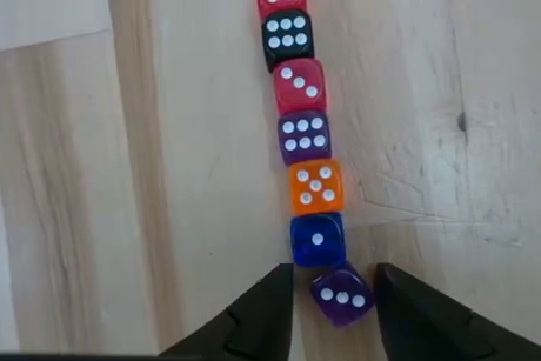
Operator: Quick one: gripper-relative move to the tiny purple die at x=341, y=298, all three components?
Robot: Right: 0.0 inches, down: 0.0 inches and back: 0.4 inches
